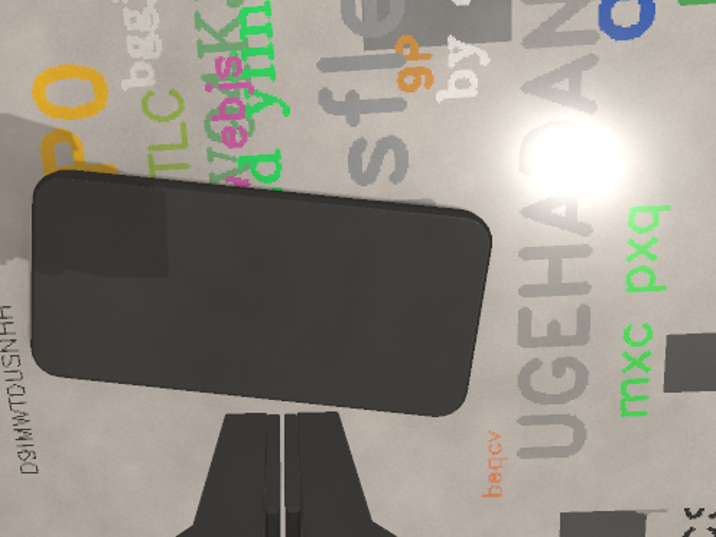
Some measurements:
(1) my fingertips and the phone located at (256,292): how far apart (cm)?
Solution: ~10 centimetres
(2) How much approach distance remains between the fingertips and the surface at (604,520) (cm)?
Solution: ~10 centimetres
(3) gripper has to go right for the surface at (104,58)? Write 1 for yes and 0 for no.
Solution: 0
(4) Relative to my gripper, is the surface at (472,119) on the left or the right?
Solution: right
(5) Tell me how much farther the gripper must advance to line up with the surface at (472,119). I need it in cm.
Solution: ~11 centimetres
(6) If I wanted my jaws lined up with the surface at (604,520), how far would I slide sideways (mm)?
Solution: right by 124 millimetres
